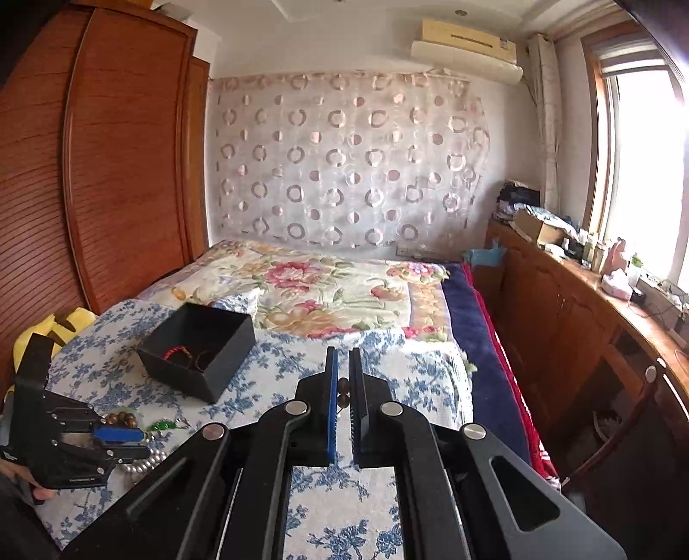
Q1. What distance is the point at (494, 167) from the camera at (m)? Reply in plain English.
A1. Close to 1.71 m.

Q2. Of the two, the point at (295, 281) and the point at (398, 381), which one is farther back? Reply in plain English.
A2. The farther one is the point at (295, 281).

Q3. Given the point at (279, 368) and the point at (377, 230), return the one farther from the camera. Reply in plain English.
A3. The point at (377, 230) lies farther out.

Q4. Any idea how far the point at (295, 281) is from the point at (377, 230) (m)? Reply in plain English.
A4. 1.13 m

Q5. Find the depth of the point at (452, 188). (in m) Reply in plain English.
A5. Around 1.84 m.

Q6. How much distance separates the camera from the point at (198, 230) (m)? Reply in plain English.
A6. It's roughly 2.09 m from the lens.

